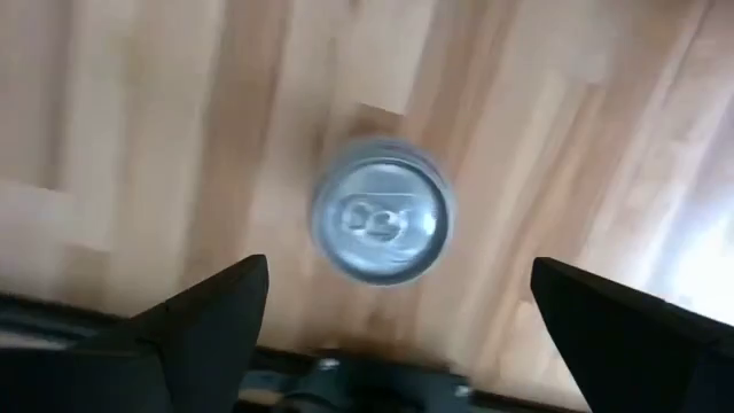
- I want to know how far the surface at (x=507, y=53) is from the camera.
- about 25.1 cm
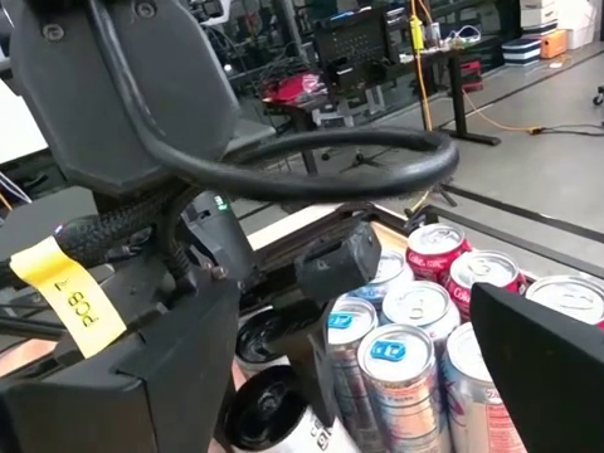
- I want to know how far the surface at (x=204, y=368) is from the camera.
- about 8.2 cm
